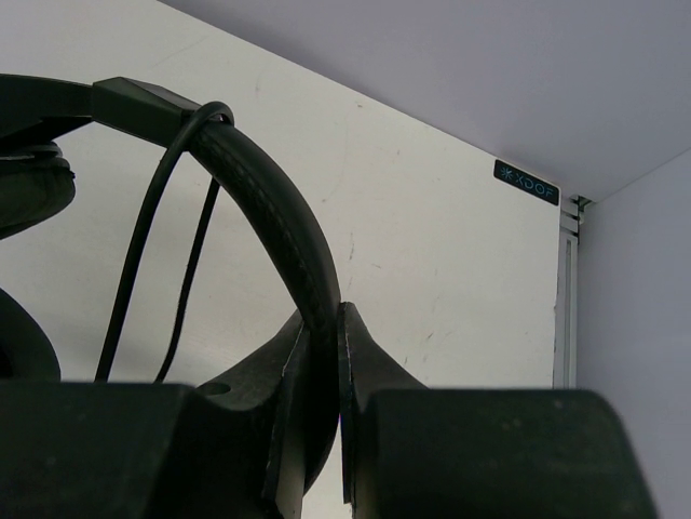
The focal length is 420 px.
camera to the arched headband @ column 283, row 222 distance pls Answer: 10.5 cm.
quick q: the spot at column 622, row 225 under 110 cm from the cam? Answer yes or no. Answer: Yes.
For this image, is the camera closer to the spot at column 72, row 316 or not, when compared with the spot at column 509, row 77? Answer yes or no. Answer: Yes.
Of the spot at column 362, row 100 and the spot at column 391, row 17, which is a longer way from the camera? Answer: The spot at column 362, row 100.
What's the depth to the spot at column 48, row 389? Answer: 3.3 cm.
